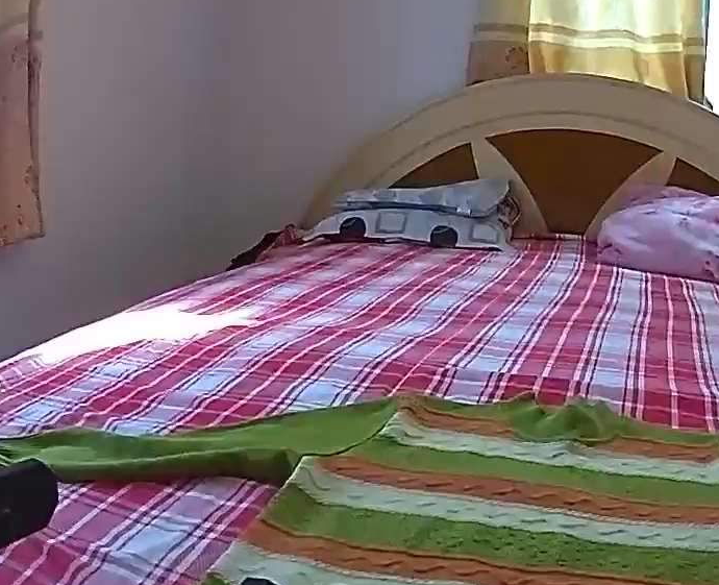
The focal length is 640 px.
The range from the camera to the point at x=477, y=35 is 2.1 metres.
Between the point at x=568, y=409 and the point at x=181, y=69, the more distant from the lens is the point at x=181, y=69.
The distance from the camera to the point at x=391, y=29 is 2.2 metres.
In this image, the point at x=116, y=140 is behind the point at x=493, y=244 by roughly 0.5 metres.
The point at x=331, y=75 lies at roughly 2.3 metres from the camera.
